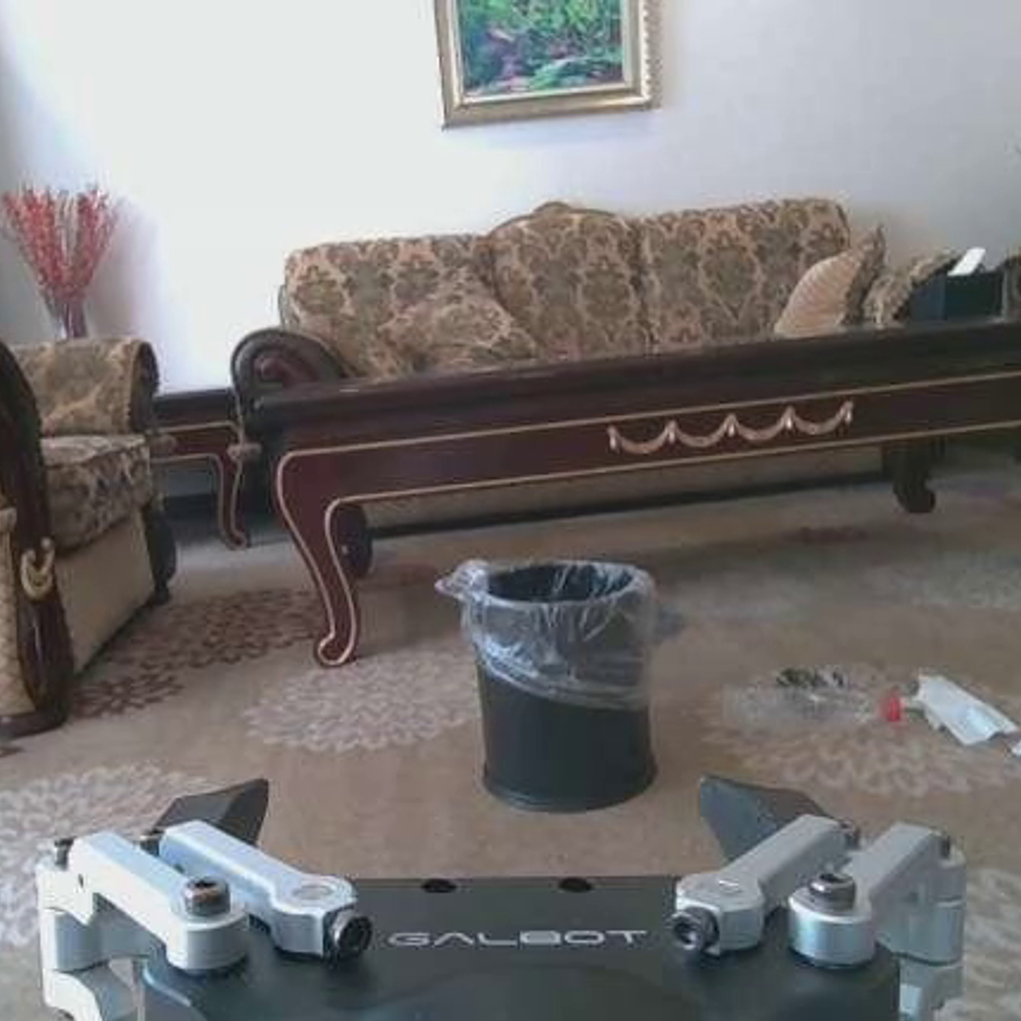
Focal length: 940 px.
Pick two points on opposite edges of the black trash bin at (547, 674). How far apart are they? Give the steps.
Physical size ~ 33.7 cm
Edge pixels: (547, 563), (547, 810)
Size in the image = 810 - 563 = 247 px
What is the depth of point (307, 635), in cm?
200.4
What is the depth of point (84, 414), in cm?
216.3
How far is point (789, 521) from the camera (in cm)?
255.9
